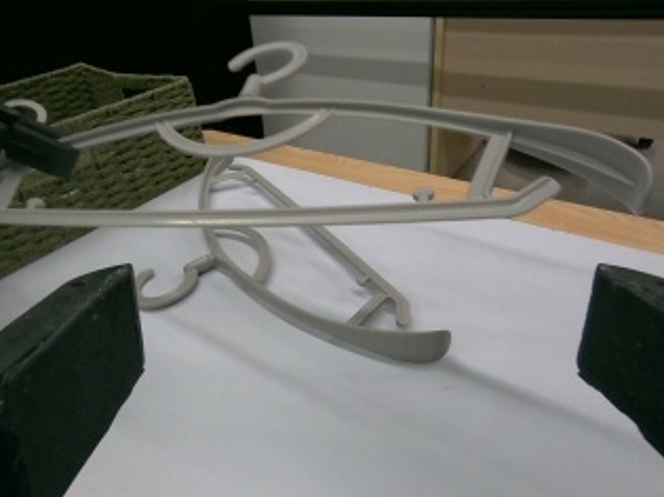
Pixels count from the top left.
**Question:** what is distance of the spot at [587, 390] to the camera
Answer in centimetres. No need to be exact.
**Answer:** 29 cm

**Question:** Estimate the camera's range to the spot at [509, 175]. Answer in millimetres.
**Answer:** 1806 mm

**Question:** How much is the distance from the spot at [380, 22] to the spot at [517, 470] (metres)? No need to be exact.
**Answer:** 1.48 m

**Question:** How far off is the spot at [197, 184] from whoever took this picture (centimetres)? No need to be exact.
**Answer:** 58 cm

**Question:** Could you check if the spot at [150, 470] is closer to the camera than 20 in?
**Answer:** yep

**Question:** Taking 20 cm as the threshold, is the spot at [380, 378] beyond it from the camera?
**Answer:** yep

